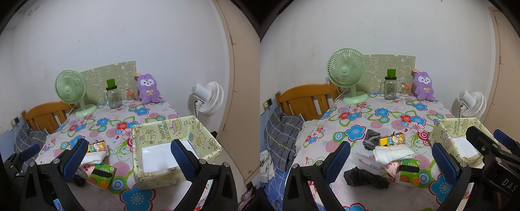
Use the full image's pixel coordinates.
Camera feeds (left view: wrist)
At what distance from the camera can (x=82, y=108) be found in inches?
25.93

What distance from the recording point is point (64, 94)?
502mm

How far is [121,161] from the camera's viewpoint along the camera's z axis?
0.283 metres

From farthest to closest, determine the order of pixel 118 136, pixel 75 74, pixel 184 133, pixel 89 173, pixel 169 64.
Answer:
pixel 169 64 > pixel 75 74 > pixel 118 136 > pixel 184 133 > pixel 89 173

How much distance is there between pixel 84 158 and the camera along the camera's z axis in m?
0.223

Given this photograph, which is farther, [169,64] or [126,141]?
[169,64]

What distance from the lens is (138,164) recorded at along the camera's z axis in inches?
6.72

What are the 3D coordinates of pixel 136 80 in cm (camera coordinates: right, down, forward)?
(5.5, -23.0, 71.4)

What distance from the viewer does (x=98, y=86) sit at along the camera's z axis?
0.725 meters

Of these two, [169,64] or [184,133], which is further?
[169,64]

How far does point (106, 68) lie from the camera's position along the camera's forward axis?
668 mm

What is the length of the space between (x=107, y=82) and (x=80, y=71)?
279 millimetres

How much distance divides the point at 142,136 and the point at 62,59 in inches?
32.42

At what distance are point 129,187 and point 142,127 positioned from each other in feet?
0.550

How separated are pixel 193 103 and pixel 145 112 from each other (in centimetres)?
59.4

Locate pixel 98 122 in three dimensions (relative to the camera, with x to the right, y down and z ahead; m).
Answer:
(-0.166, 0.060, 0.522)

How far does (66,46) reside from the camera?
554 millimetres

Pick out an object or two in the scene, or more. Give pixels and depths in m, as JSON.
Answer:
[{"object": "yellow box", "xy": [167, 129], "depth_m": 0.276}]
